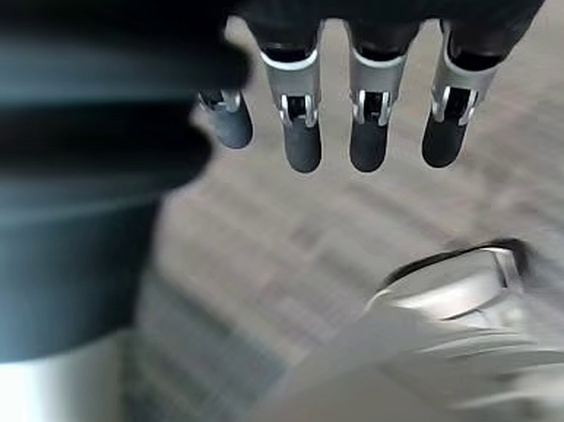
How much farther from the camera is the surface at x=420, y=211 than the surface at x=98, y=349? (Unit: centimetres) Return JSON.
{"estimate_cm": 53.6}
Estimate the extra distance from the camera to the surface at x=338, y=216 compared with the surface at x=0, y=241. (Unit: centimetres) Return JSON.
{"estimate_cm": 63.2}
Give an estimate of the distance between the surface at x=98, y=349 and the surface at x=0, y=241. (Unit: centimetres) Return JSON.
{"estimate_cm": 3.9}
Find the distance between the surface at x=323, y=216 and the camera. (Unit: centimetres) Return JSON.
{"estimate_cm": 71.6}
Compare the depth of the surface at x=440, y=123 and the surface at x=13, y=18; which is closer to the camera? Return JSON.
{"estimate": "surface at x=13, y=18"}
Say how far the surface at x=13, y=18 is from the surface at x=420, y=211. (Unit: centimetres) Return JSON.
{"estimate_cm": 63.0}
